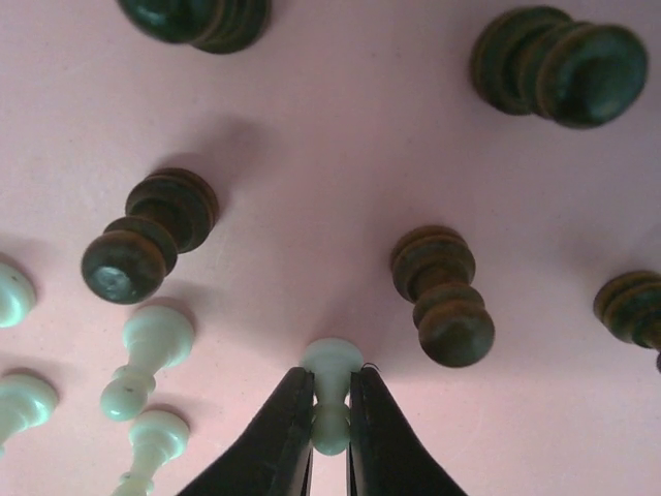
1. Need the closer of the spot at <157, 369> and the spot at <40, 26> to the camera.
The closer one is the spot at <40, 26>.
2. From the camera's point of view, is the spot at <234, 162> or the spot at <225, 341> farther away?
the spot at <225, 341>
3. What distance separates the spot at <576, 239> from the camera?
Its depth is about 8.1 centimetres.
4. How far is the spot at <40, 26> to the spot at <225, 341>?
Straight line: 7.0 centimetres.
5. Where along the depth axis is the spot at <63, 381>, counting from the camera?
It's about 10.4 centimetres away.
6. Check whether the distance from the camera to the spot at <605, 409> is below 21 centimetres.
yes
